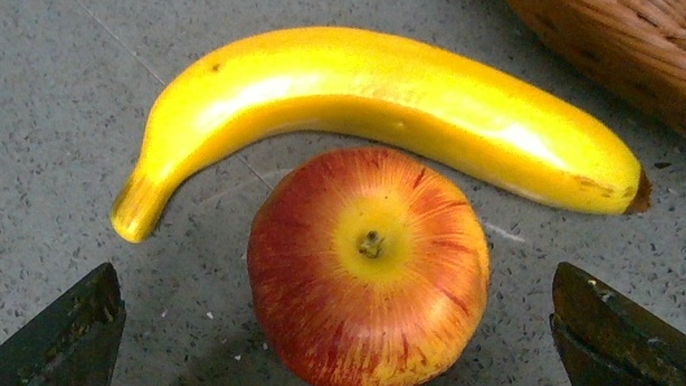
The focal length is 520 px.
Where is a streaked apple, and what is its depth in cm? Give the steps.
Position in the image: (370, 259)
Endpoints: (251, 284), (487, 258)
Apparent span = sqrt((487 - 251)**2 + (284 - 258)**2) = 237 px
Real span ~ 6.1 cm
Distance = focal length * real span / apparent span = 520 * 6.1 / 237 = 13.4 cm
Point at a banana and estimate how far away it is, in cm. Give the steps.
Position in the image: (396, 90)
Endpoints: (143, 139), (586, 113)
Apparent span = sqrt((586 - 143)**2 + (139 - 113)**2) = 444 px
Real span ~ 16.1 cm
Distance = focal length * real span / apparent span = 520 * 16.1 / 444 = 18.9 cm
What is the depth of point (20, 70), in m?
0.242
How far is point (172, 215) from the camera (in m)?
0.205
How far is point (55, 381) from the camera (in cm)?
6.9
